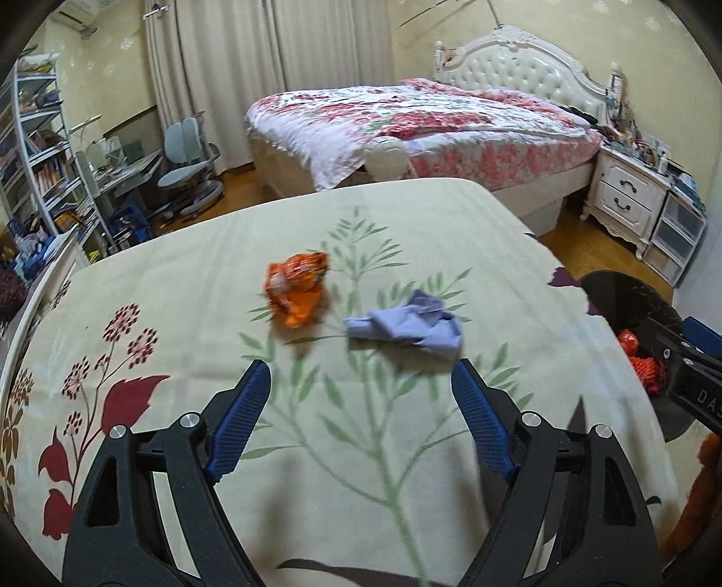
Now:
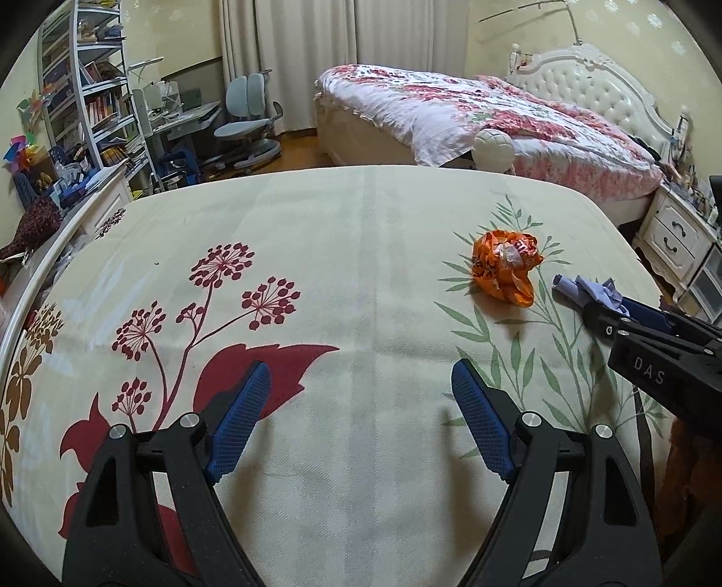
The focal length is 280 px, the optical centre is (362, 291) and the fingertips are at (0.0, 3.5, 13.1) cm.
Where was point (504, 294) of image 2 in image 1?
[282, 318]
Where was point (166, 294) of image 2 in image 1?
[90, 350]
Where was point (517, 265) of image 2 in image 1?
[283, 289]
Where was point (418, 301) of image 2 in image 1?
[226, 333]
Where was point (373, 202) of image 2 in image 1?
[224, 249]
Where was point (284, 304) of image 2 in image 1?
[148, 347]
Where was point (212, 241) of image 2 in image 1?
[118, 305]
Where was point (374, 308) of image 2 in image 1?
[196, 343]
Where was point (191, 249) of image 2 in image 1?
[106, 312]
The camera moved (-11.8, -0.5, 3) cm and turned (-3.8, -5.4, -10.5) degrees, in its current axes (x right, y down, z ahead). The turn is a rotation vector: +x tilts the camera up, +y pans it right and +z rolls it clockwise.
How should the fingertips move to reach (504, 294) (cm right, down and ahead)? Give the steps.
Match in image 1: (282, 318)
Lens distortion: too large to triangulate
Estimated depth ≈ 15.0 cm
Right of the camera ≈ 8.4 cm
Down from the camera ≈ 0.2 cm
Offset = (right, down, depth) - fingertips = (8.4, 0.2, 15.0) - (0.0, 3.5, 13.1) = (8.4, -3.3, 1.9) cm
Between the fingers? no
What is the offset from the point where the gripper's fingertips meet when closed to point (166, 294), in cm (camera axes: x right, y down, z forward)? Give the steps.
Match in image 1: (90, 350)
Lens distortion: too large to triangulate
Estimated depth ≈ 17.9 cm
Right of the camera ≈ -15.3 cm
Down from the camera ≈ 0.2 cm
Offset = (right, down, depth) - fingertips = (-15.3, 0.2, 17.9) - (0.0, 3.5, 13.1) = (-15.3, -3.3, 4.8) cm
Between the fingers? no
